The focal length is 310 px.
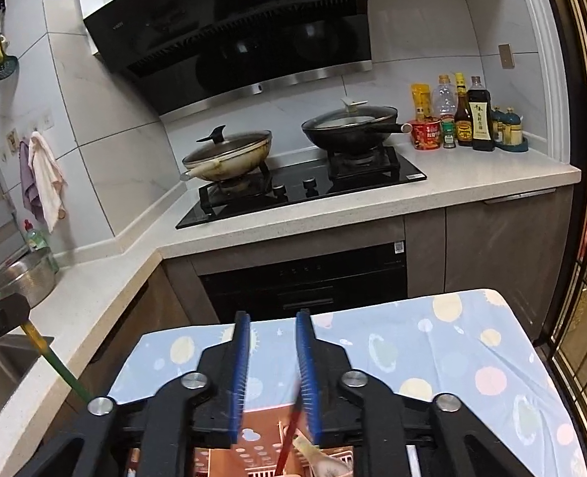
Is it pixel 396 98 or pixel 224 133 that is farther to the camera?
pixel 224 133

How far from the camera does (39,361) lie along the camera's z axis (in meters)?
0.432

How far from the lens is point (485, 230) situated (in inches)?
29.65

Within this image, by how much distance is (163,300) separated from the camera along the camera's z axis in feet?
2.714

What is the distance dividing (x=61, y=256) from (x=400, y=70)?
149.2cm

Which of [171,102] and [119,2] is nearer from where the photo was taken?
[119,2]

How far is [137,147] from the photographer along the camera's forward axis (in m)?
1.007

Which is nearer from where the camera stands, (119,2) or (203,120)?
(119,2)

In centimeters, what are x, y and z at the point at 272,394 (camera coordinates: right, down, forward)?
(-2.7, 21.4, 38.7)

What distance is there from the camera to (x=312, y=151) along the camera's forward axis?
1.251 m

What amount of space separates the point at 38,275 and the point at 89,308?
0.298 meters

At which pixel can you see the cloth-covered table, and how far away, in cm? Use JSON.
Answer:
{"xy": [444, 359], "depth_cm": 37.2}

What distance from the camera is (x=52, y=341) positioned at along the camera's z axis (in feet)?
1.608

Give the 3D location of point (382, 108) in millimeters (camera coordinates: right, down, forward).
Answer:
(294, -421, 917)

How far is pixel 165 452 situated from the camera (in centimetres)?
4.9

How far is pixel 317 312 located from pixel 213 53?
965 mm

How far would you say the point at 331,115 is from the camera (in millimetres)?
956

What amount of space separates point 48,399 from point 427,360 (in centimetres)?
61.8
